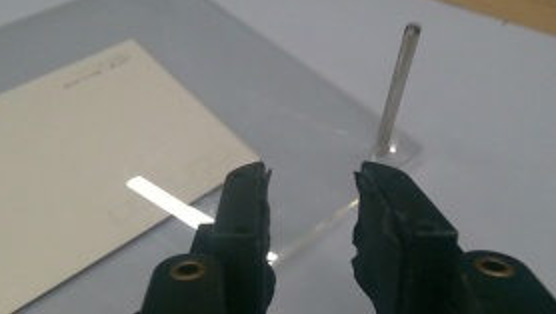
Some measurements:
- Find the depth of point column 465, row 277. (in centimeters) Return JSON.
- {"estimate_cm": 6.7}
